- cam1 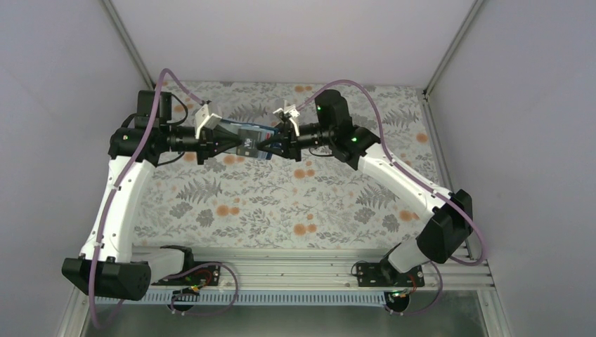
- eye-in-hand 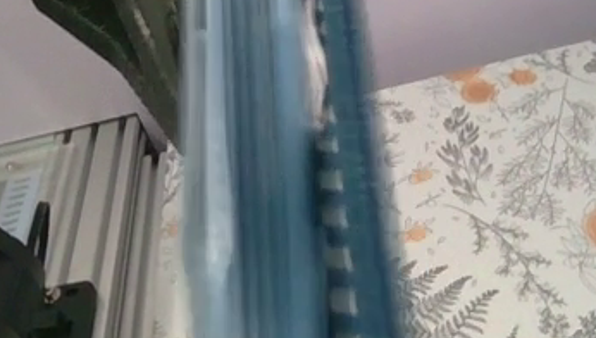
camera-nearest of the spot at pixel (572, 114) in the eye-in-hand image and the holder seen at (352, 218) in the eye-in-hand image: the holder seen at (352, 218) in the eye-in-hand image
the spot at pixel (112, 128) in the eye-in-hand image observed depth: 29 inches
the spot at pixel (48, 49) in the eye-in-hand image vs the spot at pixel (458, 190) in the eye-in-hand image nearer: the spot at pixel (458, 190) in the eye-in-hand image
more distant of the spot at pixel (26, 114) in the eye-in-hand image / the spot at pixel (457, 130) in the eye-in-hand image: the spot at pixel (26, 114) in the eye-in-hand image
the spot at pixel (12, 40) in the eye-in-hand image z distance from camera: 26 inches
